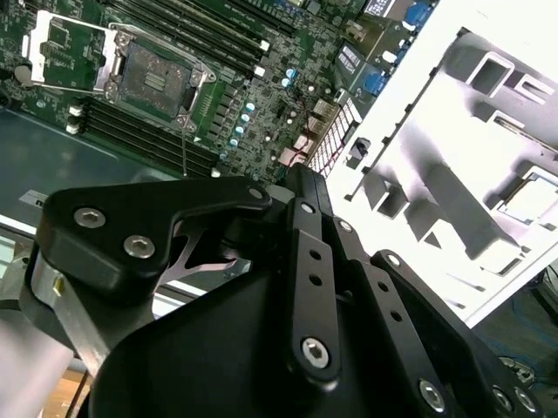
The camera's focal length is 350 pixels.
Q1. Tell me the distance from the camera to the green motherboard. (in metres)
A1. 0.330

